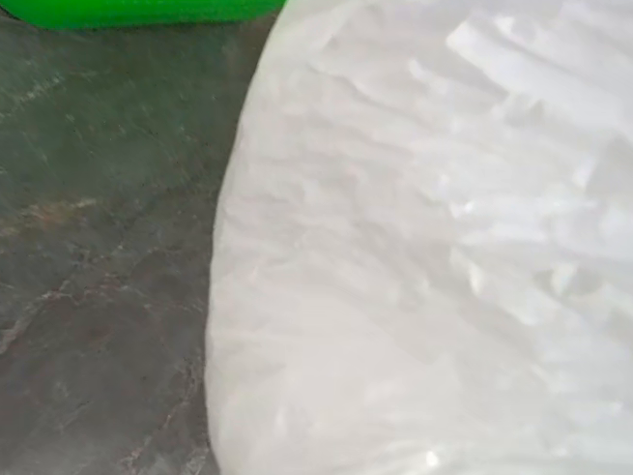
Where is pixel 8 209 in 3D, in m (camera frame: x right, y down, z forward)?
(-0.122, -0.011, 0.240)

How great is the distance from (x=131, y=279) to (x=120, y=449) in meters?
0.069

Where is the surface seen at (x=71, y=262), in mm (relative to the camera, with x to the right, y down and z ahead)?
(-102, 10, 255)

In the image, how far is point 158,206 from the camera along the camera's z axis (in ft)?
0.987

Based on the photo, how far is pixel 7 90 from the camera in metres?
0.255

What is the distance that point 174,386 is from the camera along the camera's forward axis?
0.910ft

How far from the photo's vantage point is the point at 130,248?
0.922ft

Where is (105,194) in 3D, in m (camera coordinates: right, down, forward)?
(-0.095, -0.018, 0.279)

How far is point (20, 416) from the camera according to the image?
0.719 feet

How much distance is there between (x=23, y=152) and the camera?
253 mm

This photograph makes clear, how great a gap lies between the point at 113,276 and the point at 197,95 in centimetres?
11.7

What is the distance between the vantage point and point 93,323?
255mm

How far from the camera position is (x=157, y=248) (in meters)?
0.292

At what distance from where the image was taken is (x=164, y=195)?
30.6 centimetres
